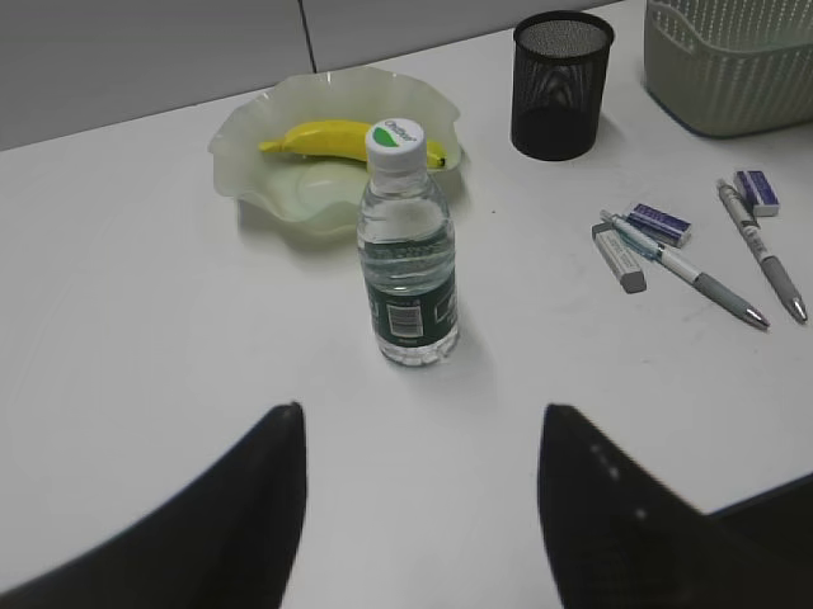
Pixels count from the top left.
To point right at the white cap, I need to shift 0.9cm left and 2.9cm up.
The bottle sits 22.3cm from the gripper's fingertips.
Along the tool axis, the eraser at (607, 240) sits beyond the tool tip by 36.3cm.
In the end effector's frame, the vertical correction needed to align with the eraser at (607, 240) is 6.9cm down.
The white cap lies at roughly 31.2cm from the camera.
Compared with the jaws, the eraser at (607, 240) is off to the right.
